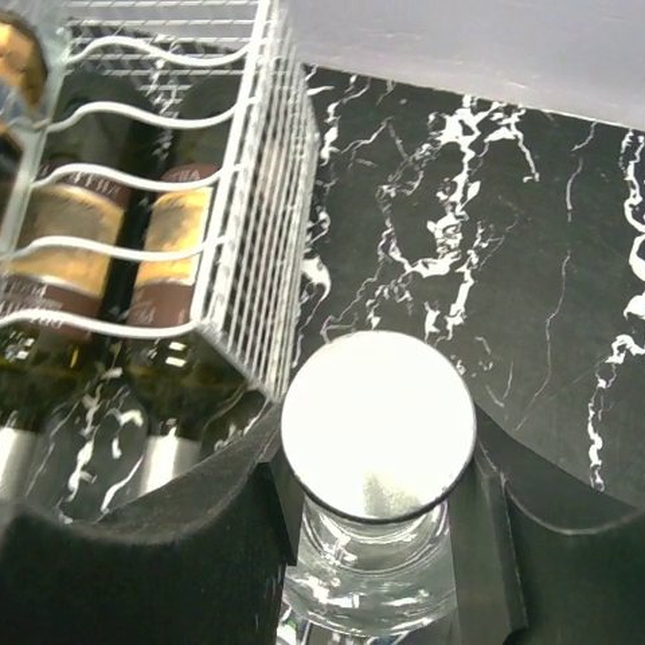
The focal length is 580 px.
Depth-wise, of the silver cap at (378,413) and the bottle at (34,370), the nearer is the silver cap.
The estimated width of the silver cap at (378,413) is 1.3 in.
